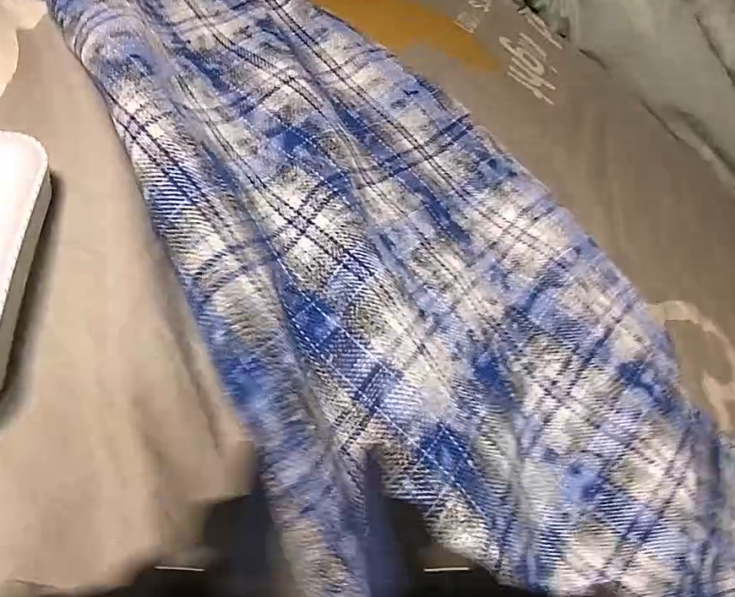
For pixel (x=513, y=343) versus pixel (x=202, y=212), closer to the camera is pixel (x=202, y=212).
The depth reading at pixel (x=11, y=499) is 9.1 centimetres.
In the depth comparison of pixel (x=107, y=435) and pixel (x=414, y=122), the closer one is pixel (x=107, y=435).
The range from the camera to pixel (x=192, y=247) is 12.3 centimetres.
